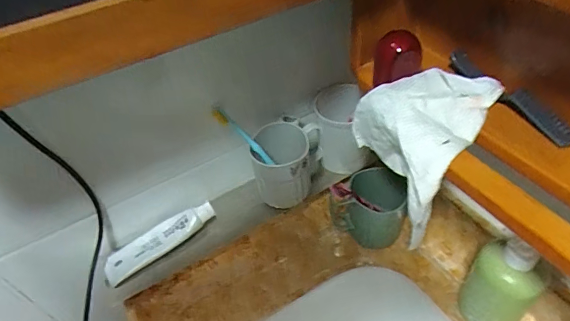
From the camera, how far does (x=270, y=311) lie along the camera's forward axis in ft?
1.877

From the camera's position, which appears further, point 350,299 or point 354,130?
point 350,299

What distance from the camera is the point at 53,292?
1.723 ft

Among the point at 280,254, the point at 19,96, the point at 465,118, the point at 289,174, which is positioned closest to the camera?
the point at 19,96

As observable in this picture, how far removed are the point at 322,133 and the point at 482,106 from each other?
253 mm

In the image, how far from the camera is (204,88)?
0.701 metres

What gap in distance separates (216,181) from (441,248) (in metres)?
0.361

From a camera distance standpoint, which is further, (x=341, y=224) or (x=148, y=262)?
(x=341, y=224)

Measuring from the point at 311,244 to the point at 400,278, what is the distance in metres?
0.148

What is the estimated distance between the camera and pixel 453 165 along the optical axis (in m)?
0.353

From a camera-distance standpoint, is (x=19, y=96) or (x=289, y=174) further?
(x=289, y=174)

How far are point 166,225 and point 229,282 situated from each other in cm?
12.9

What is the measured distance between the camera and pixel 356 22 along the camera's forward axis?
457 millimetres

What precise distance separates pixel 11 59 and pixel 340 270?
0.493 meters

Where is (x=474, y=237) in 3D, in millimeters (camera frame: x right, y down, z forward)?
(268, 109, 553)

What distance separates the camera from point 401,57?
16.48 inches

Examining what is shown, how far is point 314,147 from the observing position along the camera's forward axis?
2.124 ft

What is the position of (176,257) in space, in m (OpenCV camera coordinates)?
(-0.165, 0.148, 0.600)

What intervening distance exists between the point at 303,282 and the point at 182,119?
44.4 centimetres

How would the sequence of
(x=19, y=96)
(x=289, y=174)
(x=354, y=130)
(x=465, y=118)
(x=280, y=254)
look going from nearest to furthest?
(x=19, y=96)
(x=465, y=118)
(x=354, y=130)
(x=289, y=174)
(x=280, y=254)

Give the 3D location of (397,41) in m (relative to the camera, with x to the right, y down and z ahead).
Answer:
(0.116, -0.122, 0.404)

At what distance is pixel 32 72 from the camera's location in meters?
0.322

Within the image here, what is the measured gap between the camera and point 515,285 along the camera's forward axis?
17.33 inches
